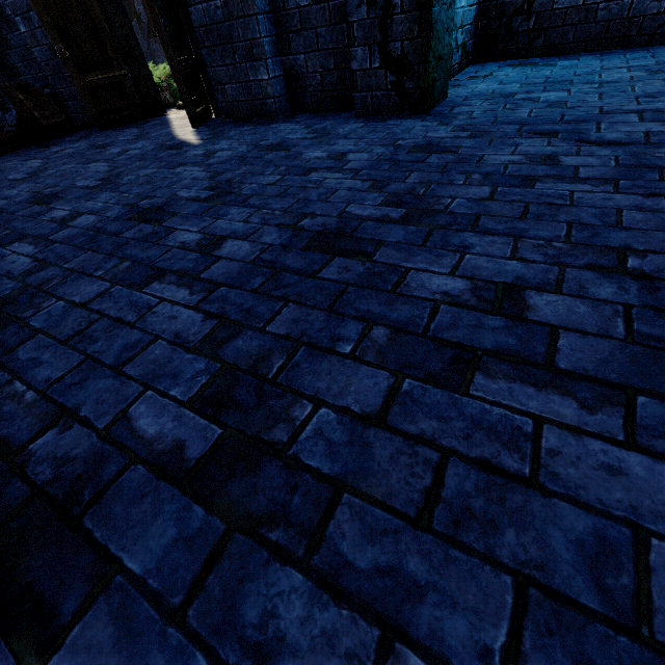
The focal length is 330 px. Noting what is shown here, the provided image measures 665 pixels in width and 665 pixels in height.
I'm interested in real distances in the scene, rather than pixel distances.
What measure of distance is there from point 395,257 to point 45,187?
377cm

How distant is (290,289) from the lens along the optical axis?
1.43 meters

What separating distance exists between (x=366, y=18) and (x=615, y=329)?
144 inches

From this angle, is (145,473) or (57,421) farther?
(57,421)

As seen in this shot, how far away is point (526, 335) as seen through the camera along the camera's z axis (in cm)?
107

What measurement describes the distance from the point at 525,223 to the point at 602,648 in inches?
60.0

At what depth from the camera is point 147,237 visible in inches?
80.7

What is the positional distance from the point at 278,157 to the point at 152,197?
1121 millimetres

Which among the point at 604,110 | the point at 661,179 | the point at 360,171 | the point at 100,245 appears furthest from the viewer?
the point at 604,110

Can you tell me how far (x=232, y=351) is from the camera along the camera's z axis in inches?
47.1

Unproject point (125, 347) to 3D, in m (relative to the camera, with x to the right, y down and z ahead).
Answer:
(-0.81, 0.06, 1.29)

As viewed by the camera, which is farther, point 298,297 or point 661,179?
point 661,179

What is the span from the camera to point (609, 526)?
670mm

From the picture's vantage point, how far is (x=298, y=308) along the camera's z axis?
1.33 m

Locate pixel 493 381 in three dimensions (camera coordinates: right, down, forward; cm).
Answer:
(46, 14, 96)

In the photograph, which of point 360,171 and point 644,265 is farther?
point 360,171

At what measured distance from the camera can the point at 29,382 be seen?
1220mm

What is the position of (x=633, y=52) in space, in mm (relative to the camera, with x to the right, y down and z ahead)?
(3954, -3681, 4371)

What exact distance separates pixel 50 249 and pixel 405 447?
249 centimetres

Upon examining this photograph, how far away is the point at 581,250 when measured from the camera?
4.44ft

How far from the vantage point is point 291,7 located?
11.8 feet

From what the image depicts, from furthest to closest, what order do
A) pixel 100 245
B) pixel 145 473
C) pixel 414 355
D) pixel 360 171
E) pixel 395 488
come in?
pixel 360 171
pixel 100 245
pixel 414 355
pixel 145 473
pixel 395 488

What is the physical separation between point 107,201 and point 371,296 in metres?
2.59
